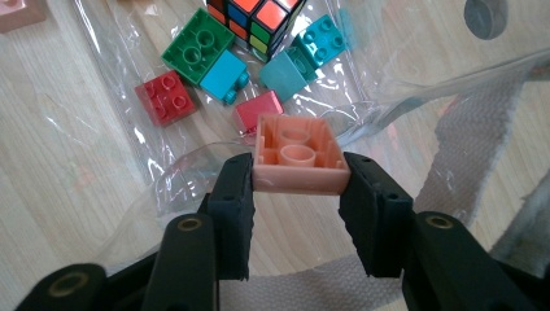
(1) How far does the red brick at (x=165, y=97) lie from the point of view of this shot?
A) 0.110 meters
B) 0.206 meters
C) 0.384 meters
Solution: B) 0.206 meters
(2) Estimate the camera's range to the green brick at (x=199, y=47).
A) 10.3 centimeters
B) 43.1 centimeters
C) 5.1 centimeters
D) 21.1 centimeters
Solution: D) 21.1 centimeters
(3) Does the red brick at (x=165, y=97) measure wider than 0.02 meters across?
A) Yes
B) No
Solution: A) Yes
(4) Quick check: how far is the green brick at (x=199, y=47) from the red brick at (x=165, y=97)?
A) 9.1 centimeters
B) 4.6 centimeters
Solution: B) 4.6 centimeters
